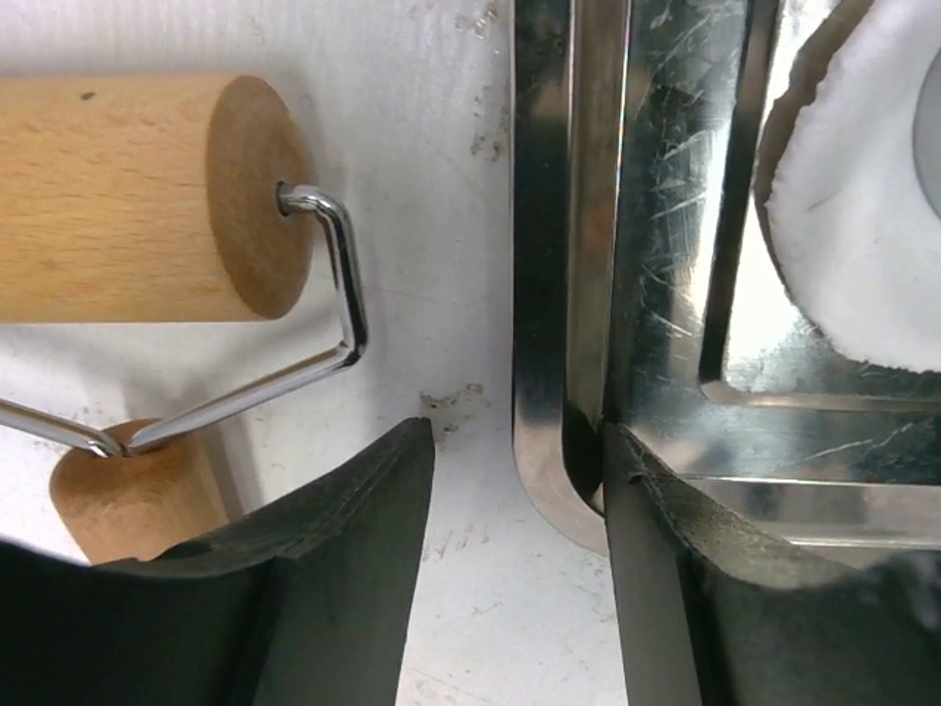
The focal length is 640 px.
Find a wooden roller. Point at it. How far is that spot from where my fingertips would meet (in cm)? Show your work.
Where the fingertips would meet: pixel (515, 433), depth ≈ 14.9 cm
Wooden roller: pixel (97, 180), depth ≈ 8.9 cm
Ahead = object depth - fingertip depth = 8.9 - 14.9 = -6.0 cm
Right of the fingertips ≈ -5.7 cm
Down from the fingertips ≈ -4.3 cm
Distance = sqrt(ahead^2 + right^2 + down^2) = sqrt((-6.0)^2 + (-5.7)^2 + (-4.3)^2) = 9.3 cm
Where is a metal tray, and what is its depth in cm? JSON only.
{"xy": [863, 455], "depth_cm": 14.7}
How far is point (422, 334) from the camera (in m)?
0.14
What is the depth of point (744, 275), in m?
0.13
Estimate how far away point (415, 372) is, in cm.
14.5
